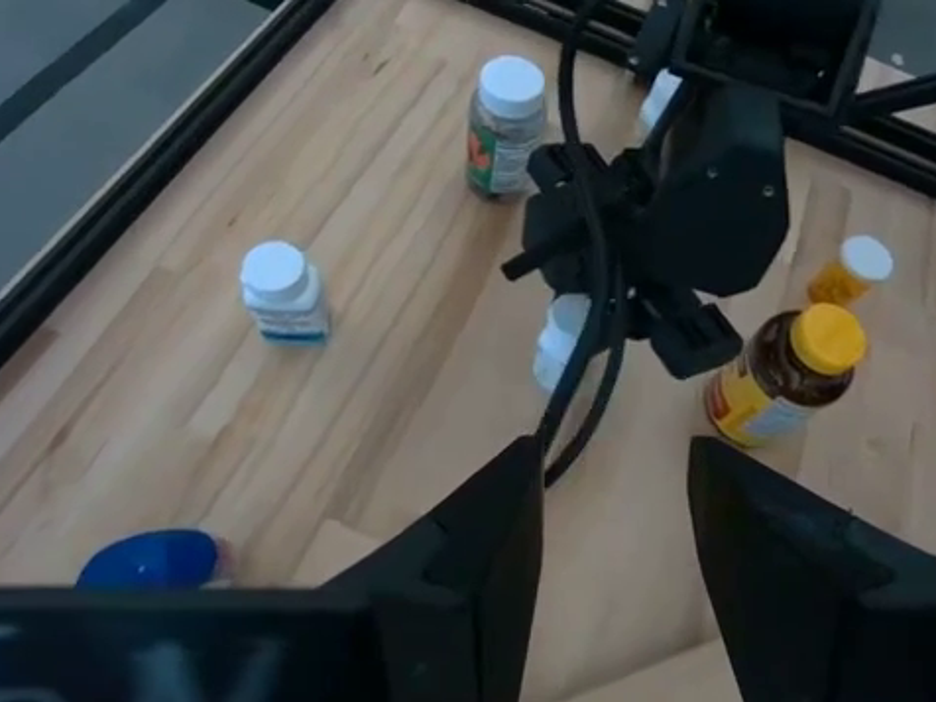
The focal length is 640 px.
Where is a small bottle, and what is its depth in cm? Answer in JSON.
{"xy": [860, 268], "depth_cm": 53.5}
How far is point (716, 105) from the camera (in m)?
0.263
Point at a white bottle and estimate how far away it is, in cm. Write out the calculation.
Pixel: (282, 295)
Edges: (246, 304), (318, 286)
Size in the image = √((318 - 246)² + (304 - 286)²) = 74 px
Physical size ≈ 4.9 cm
Depth = focal length × physical size / size in the image = 640 × 4.9 / 74 = 42.4 cm
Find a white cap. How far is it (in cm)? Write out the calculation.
Pixel: (510, 81)
Edges: (478, 86), (543, 86)
Size in the image = 543 - 478 = 65 px
Physical size ≈ 5.0 cm
Depth = focal length × physical size / size in the image = 640 × 5.0 / 65 = 49.2 cm
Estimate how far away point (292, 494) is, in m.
0.439
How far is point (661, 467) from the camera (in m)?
0.497
